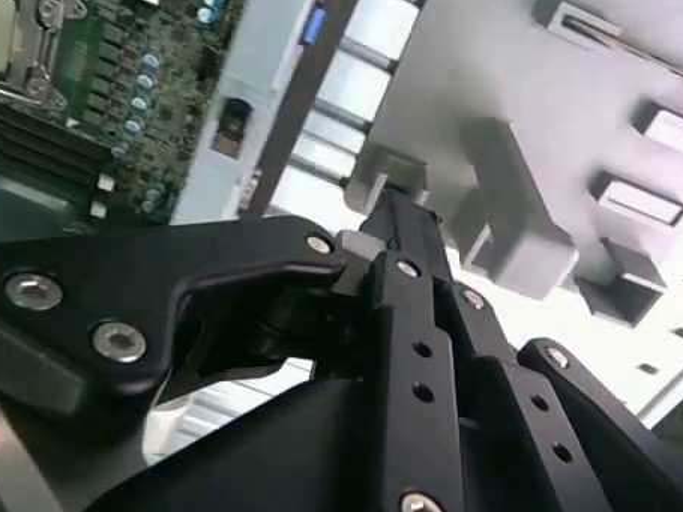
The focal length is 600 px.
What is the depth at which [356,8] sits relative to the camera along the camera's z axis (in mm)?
327

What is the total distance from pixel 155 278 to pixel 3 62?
12.23 inches

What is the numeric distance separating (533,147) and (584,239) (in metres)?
0.076

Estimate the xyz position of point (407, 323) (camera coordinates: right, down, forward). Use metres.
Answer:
(0.011, 0.011, 0.101)

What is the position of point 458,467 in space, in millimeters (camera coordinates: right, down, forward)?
(15, 27, 75)

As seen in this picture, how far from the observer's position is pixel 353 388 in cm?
9.2

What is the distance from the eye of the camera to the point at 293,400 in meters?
0.085

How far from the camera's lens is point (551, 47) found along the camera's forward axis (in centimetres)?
32.4

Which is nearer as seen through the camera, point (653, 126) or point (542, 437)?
point (542, 437)

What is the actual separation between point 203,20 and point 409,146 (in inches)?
5.34

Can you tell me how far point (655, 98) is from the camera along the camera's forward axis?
33.3 centimetres

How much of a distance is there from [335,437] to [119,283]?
37mm

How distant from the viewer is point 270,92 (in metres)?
0.184

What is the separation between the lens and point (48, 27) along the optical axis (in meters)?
0.323

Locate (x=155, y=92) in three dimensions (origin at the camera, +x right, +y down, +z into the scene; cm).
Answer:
(-10.6, -9.3, 34.1)

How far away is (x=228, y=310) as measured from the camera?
0.346ft

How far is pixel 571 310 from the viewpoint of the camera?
16.73 inches

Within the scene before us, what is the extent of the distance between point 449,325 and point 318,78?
0.244 metres

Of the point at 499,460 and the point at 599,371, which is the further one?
the point at 599,371

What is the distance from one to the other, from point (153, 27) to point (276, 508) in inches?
12.25

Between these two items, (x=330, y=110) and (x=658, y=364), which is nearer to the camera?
(x=330, y=110)

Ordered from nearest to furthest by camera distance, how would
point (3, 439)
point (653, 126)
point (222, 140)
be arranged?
1. point (3, 439)
2. point (222, 140)
3. point (653, 126)

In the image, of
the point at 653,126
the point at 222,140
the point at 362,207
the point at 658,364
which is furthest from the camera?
the point at 658,364
